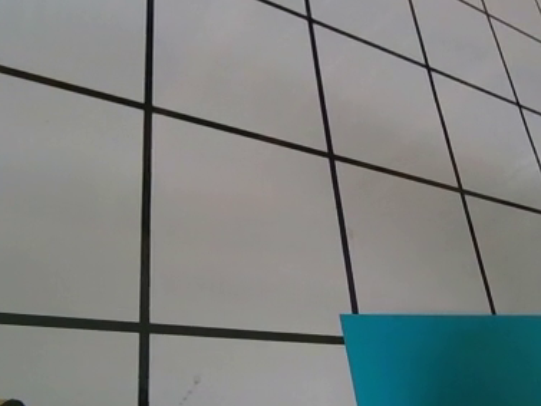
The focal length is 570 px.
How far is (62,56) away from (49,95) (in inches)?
0.87

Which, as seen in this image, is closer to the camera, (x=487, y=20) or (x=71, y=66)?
(x=71, y=66)

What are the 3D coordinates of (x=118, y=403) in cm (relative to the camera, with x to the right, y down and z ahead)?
(-5.1, 6.7, 19.1)

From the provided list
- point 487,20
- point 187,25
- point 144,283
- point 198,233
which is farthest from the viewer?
point 487,20

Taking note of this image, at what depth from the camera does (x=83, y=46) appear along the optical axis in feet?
0.832

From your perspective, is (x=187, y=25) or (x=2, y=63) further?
(x=187, y=25)

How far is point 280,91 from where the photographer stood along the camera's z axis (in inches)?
12.03

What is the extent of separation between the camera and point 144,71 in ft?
0.866

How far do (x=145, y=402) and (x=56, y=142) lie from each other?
10.5cm

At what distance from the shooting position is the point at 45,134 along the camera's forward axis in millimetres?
224

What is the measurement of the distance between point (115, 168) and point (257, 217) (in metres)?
0.065

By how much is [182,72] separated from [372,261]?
0.428 ft

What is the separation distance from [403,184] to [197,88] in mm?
128

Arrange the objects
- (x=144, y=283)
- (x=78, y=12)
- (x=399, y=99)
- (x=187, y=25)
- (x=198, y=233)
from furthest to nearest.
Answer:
(x=399, y=99)
(x=187, y=25)
(x=78, y=12)
(x=198, y=233)
(x=144, y=283)

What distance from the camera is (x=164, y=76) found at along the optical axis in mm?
269

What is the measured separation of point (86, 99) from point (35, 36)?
3.4 centimetres

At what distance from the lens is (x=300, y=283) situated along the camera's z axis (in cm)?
25.2

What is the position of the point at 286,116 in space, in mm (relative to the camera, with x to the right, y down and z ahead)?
(9, -45, 298)

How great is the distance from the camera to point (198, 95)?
274 millimetres

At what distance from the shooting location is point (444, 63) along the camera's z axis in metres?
0.409

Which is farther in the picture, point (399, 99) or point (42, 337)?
point (399, 99)

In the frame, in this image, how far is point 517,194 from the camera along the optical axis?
380 mm

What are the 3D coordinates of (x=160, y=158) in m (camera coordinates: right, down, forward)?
(-0.047, -0.019, 0.246)
